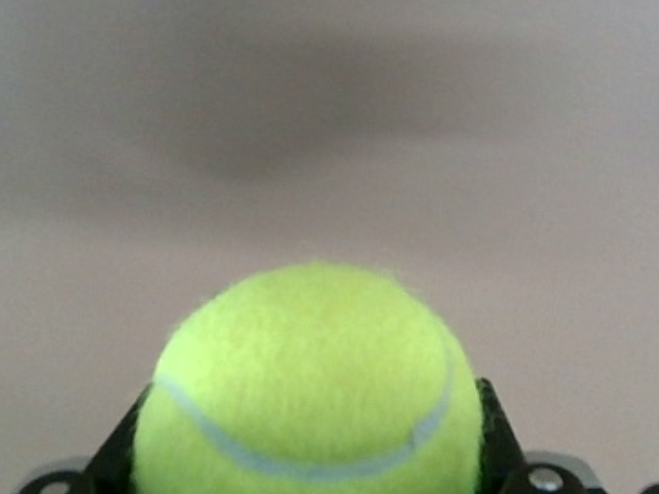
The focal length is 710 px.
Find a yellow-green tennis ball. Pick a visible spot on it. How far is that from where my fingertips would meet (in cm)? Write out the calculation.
Where the fingertips would meet: pixel (319, 407), depth: about 16.4 cm
Yellow-green tennis ball: pixel (307, 447), depth: about 9.9 cm
Forward = object depth - fingertip depth = 9.9 - 16.4 = -6.5 cm
Right of the fingertips: about 0.3 cm
Down from the fingertips: about -1.8 cm
Straight-line distance = sqrt(forward^2 + right^2 + down^2) = sqrt((-6.5)^2 + 0.3^2 + (-1.8)^2) = 6.8 cm
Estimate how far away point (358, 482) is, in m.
0.10
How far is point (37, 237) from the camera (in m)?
0.35
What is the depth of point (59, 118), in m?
0.31
